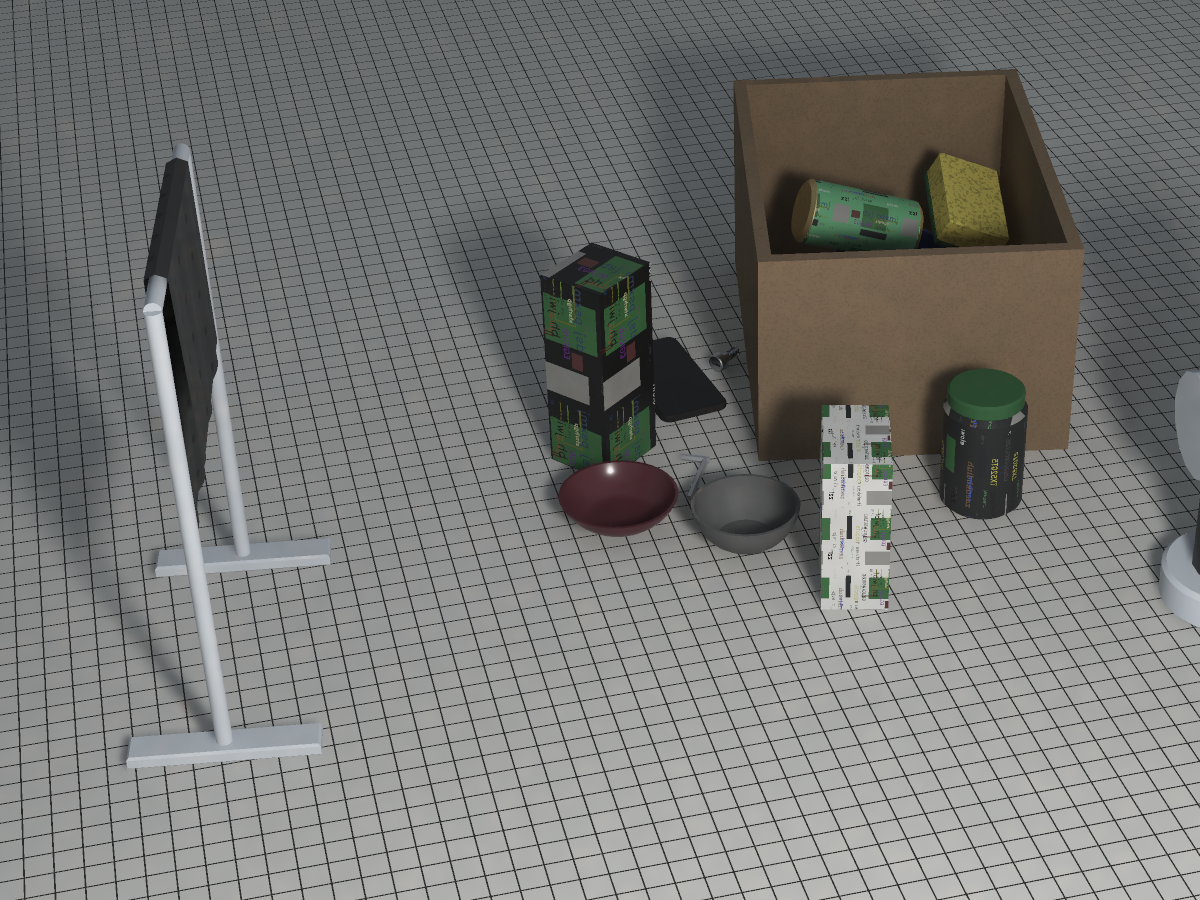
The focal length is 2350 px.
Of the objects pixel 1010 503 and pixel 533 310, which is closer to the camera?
pixel 1010 503

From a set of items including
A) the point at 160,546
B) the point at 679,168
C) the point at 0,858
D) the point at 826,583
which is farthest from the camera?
the point at 679,168

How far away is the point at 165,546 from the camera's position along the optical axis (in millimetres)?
2200

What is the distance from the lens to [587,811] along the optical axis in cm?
187.0

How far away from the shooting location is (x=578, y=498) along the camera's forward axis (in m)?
2.216

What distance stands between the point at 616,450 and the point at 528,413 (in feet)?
0.491

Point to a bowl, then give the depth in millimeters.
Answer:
[745, 512], 2193 millimeters

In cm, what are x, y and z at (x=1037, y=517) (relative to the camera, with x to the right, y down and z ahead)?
(40.7, 6.3, 218.2)

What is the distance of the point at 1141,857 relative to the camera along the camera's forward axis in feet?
5.910

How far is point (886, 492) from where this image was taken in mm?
2004

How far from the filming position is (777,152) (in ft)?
8.285

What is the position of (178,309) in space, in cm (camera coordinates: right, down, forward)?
(-32.0, -10.7, 178.2)

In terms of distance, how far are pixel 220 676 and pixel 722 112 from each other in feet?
4.220

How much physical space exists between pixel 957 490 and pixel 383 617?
1.775 ft

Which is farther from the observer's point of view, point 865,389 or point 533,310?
point 533,310

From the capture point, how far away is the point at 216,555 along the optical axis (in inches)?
85.19

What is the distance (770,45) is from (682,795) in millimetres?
1476

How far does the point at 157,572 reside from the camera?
215.4cm
